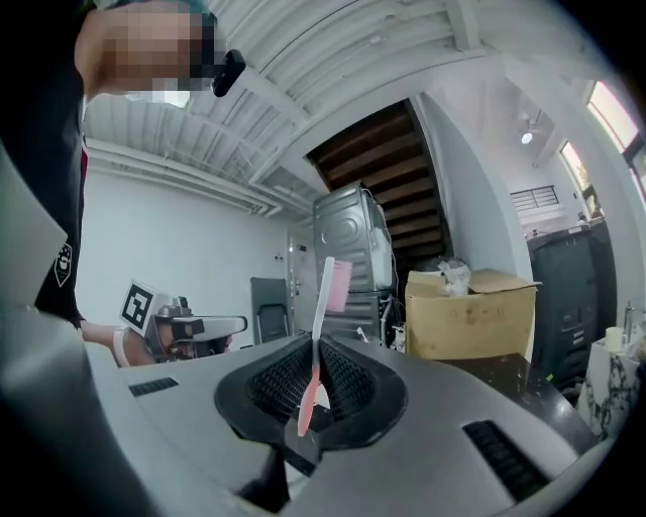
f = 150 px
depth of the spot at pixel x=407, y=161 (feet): 4.7
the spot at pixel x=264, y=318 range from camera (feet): 6.7
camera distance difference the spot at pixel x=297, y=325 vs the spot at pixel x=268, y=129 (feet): 4.3
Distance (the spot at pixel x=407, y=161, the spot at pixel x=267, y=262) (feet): 8.1
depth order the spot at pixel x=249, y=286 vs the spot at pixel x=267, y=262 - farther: spot at pixel x=267, y=262
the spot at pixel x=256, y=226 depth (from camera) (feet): 8.1
